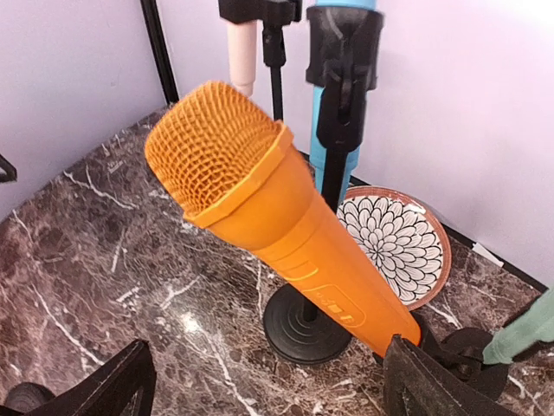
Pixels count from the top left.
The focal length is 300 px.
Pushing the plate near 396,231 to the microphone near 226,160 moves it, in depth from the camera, closer
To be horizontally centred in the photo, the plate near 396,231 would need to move left.
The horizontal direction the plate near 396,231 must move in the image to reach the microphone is left.
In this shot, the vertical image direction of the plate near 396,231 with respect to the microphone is down.
